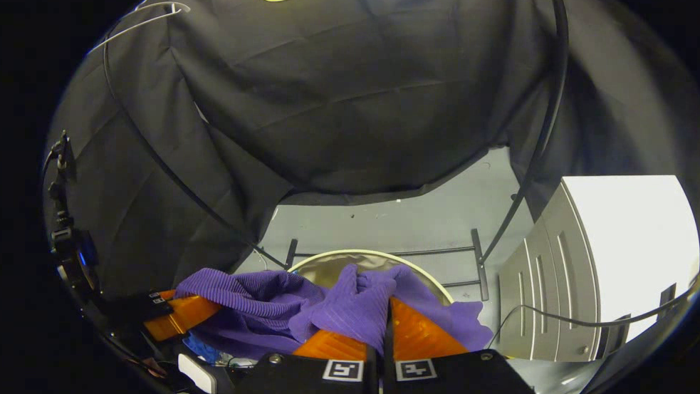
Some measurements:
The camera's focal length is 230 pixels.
The depth of pixel (263, 95) is 78.5 cm.
From the look of it, pixel (225, 147) is 90.9 cm from the camera.
The 3D distance between pixel (263, 95) and pixel (464, 187) comes to 99.1 cm.
Pixel (279, 56) lies at roughly 68.1 cm from the camera.
Pixel (267, 249) appears at a camera distance of 103.7 cm.
The actual distance between pixel (225, 147) and pixel (379, 120) is close to 69.1 cm.
From the lens, pixel (464, 187) is about 96.6 cm away.
